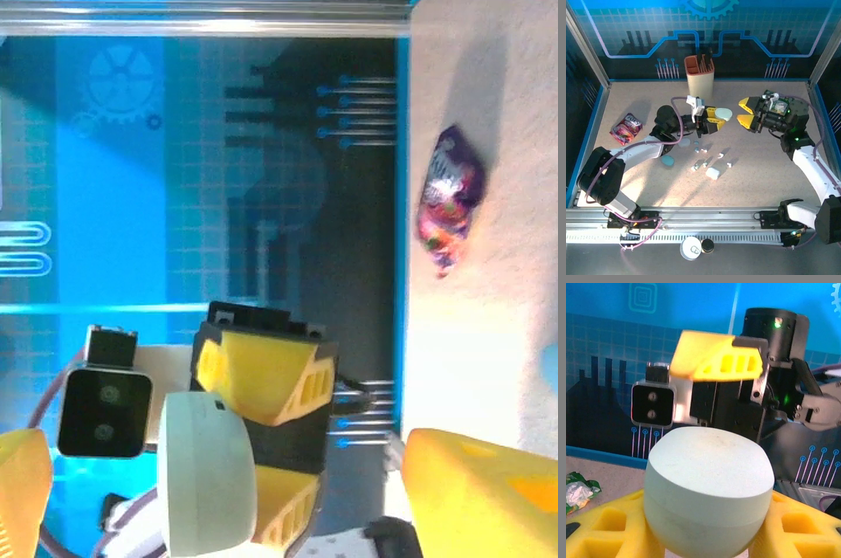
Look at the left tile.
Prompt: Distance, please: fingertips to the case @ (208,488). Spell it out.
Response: three centimetres

